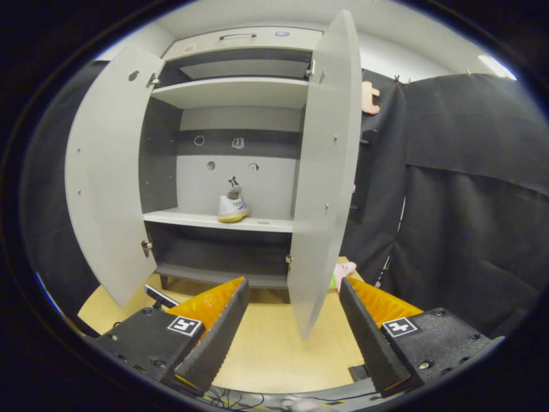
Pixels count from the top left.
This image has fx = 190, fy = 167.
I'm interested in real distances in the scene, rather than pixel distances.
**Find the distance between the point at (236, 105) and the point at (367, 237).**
43.9 in.

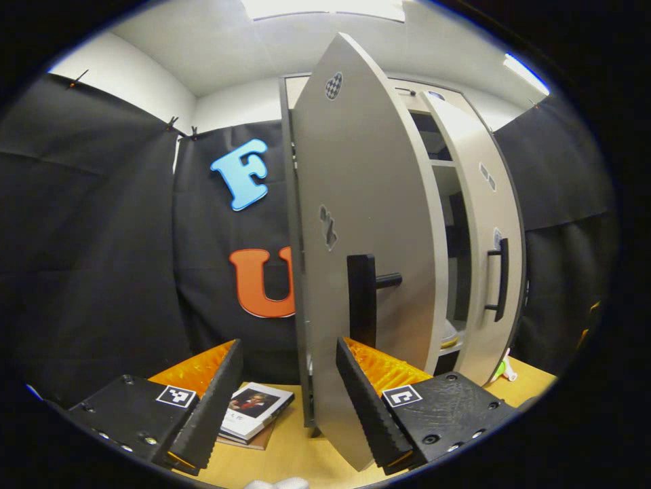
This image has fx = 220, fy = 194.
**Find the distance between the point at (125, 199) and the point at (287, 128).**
24.9 in.

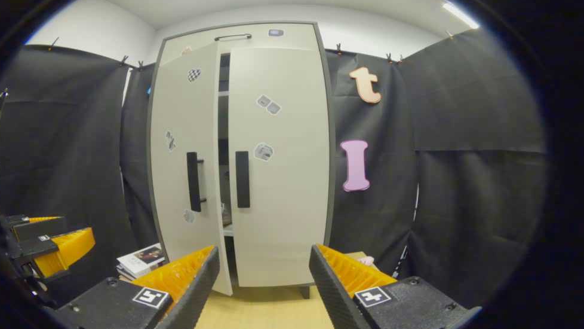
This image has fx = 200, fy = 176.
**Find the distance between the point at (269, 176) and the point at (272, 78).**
11.0 in.

